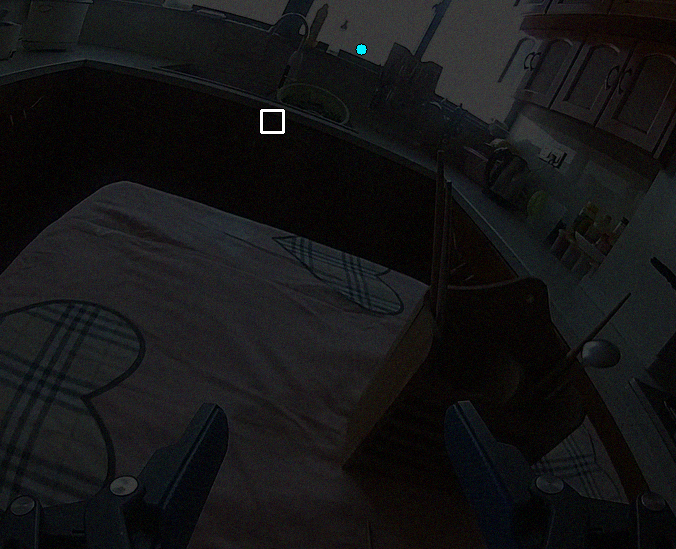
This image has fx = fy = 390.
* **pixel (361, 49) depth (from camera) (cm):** 184.6
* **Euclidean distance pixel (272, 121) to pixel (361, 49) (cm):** 88.6
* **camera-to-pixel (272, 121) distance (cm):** 137.4
